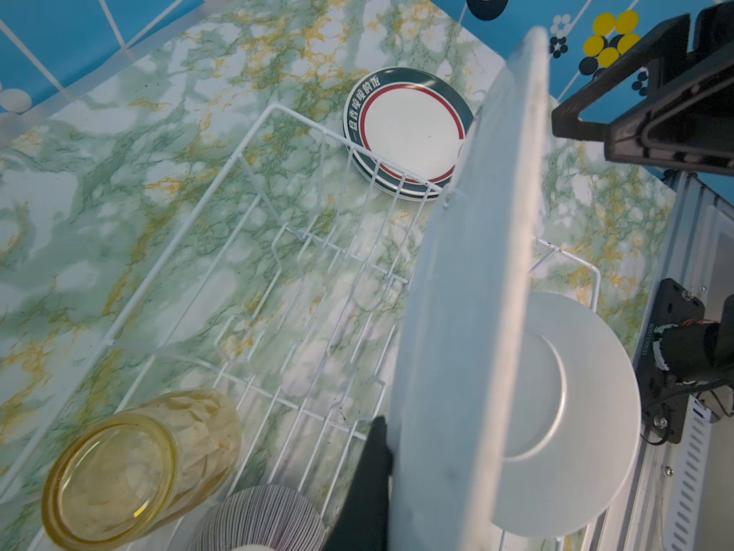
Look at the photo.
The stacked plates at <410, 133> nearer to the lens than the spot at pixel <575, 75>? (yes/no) yes
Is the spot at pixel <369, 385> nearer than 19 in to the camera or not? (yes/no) yes
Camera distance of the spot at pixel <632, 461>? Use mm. roughly 184 mm
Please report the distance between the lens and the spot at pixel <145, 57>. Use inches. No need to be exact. roughly 15 in
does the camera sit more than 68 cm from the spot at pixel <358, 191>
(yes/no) no
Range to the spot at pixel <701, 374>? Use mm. roughly 319 mm
